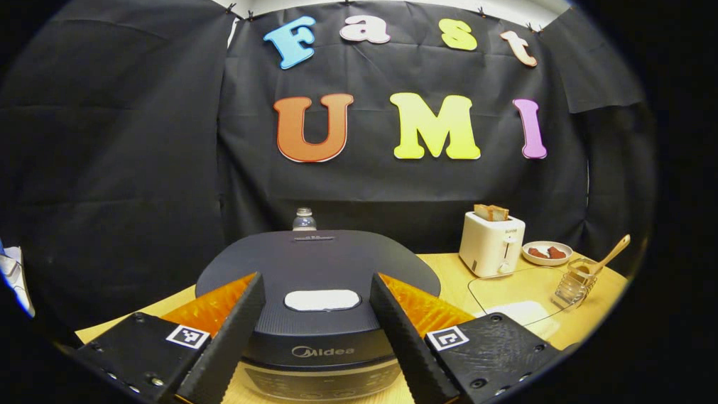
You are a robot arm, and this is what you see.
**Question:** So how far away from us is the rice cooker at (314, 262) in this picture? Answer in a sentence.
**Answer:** The image puts the rice cooker at (314, 262) at a depth of 22.2 centimetres.

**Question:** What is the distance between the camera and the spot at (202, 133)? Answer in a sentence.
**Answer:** The spot at (202, 133) lies at roughly 69.6 centimetres from the camera.

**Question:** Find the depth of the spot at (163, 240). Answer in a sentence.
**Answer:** From where the picture was taken, the spot at (163, 240) is about 58.0 centimetres away.

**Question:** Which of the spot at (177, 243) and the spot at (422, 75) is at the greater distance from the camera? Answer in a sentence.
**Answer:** Between the spot at (177, 243) and the spot at (422, 75), the more distant from the lens is the spot at (422, 75).

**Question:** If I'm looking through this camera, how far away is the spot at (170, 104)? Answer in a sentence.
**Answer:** From the viewpoint of this photo, the spot at (170, 104) is 53.6 centimetres away.

